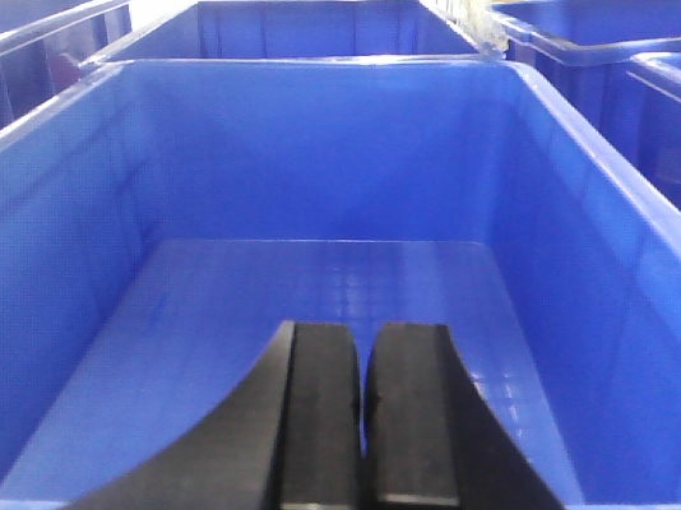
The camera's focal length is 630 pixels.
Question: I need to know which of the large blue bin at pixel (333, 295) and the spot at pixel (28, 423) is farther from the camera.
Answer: The large blue bin at pixel (333, 295).

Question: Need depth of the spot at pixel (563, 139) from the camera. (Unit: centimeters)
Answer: 35.0 cm.

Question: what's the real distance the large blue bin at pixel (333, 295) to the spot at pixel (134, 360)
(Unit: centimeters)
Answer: 15.3 cm.

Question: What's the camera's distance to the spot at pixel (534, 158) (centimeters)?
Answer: 41.0 cm.

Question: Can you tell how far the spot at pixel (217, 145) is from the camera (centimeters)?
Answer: 52.1 cm.

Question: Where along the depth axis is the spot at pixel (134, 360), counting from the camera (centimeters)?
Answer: 42.1 cm.

